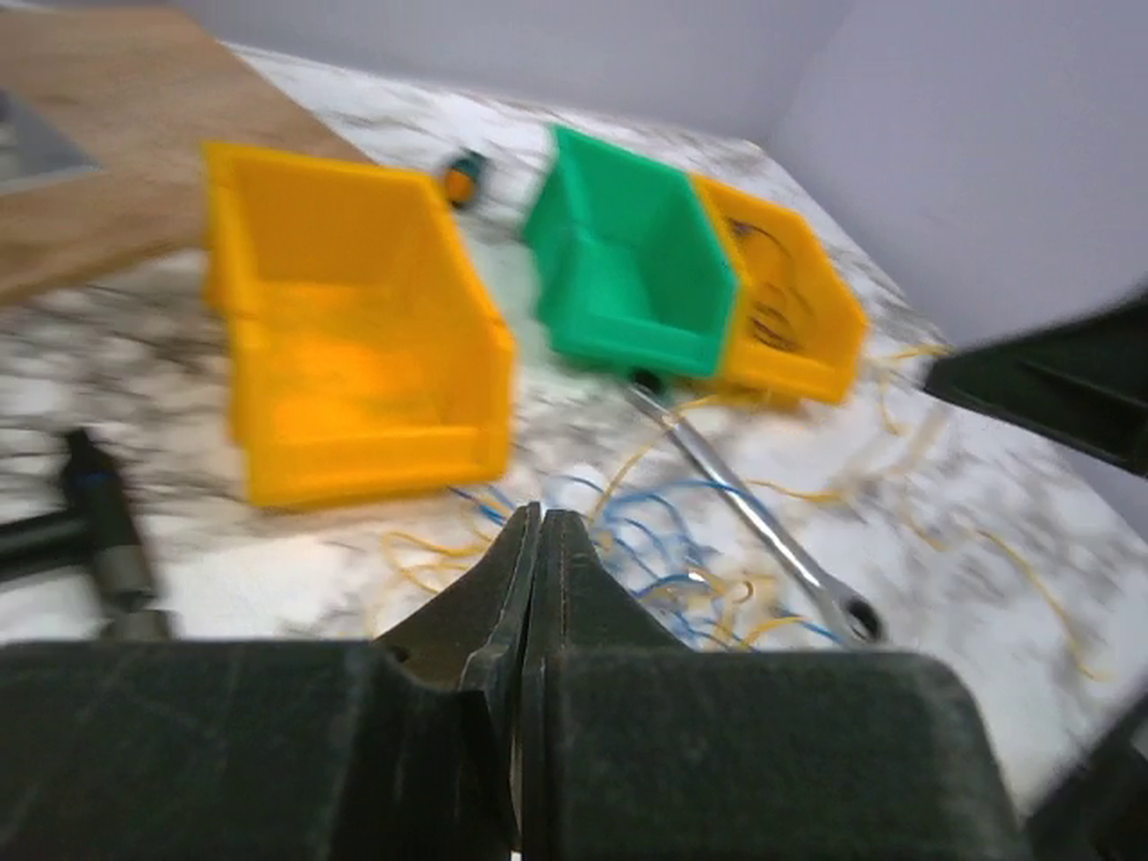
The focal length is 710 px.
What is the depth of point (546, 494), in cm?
38.8
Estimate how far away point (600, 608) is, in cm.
8.9
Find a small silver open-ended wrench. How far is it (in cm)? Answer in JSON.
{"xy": [851, 617], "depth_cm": 41.4}
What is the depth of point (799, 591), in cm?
42.2
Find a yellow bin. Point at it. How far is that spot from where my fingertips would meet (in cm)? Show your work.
Where the fingertips would meet: at (548, 527), depth ≈ 14.9 cm
Yellow bin: at (372, 345), depth ≈ 40.2 cm
Forward = object depth − fingertip depth = 40.2 − 14.9 = 25.3 cm
Right of the fingertips ≈ -11.2 cm
Down from the fingertips ≈ -7.2 cm
Total distance = √(forward² + right² + down²) = √(25.3² + (-11.2)² + (-7.2)²) = 28.6 cm
